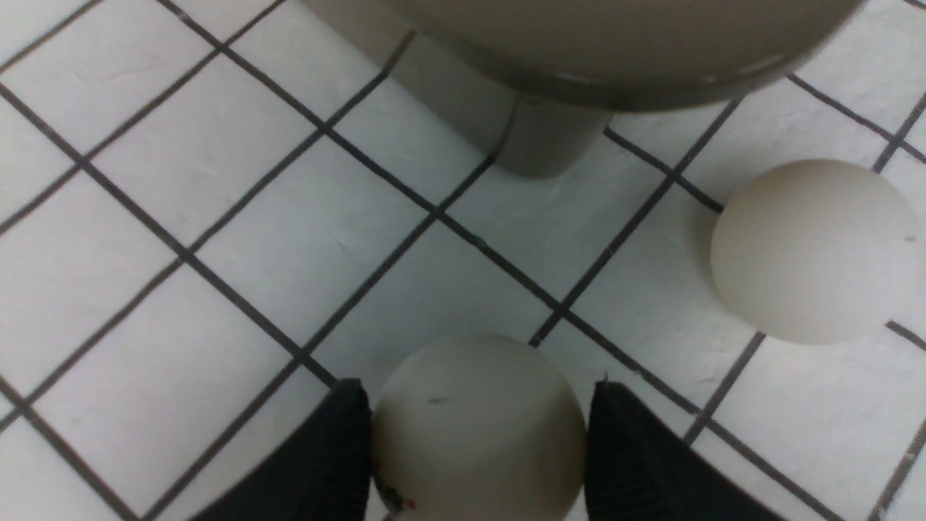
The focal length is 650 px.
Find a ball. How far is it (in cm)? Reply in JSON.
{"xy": [818, 236], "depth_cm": 13.3}
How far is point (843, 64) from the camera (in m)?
0.191
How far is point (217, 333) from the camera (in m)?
0.148
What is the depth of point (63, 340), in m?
0.147
